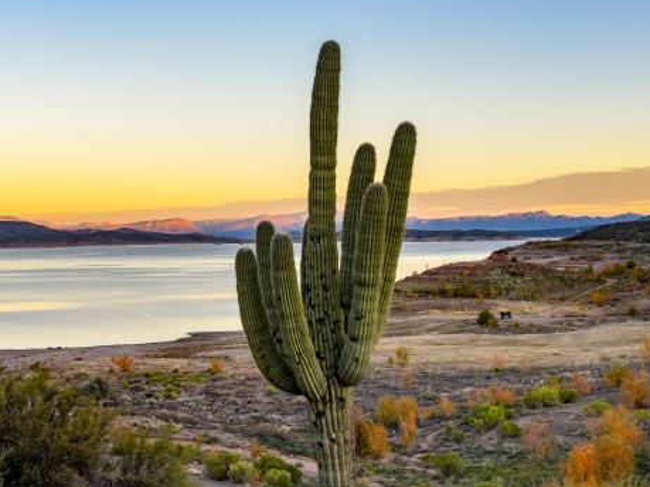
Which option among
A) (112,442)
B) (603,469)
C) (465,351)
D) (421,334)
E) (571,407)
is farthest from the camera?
(421,334)

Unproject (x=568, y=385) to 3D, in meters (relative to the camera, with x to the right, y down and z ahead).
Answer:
(6.30, 3.71, 21.11)

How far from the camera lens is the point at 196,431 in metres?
18.1

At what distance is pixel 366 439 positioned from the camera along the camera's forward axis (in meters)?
16.5

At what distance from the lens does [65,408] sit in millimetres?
9526

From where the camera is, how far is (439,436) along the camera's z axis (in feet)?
57.1

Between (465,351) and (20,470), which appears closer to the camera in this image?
(20,470)

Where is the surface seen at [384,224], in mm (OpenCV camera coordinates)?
(560, -189, 7634)

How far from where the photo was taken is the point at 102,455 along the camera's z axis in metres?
10.1

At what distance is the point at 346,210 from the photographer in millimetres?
7788

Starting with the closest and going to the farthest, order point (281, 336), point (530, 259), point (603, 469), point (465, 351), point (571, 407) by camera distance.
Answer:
point (281, 336), point (603, 469), point (571, 407), point (465, 351), point (530, 259)

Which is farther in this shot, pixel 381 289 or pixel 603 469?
pixel 603 469

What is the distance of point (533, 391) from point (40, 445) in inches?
556

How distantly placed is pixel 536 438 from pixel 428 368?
10203 mm

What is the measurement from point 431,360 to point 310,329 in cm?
2103

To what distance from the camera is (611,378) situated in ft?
67.0

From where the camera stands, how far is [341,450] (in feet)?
24.1

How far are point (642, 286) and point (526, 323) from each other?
1361 centimetres

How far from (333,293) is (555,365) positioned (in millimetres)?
18859

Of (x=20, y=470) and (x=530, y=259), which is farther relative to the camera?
(x=530, y=259)

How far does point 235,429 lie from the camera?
60.7 ft

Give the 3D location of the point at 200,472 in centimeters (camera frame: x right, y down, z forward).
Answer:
(-234, 424, 1428)

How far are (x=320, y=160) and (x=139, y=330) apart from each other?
40595 millimetres
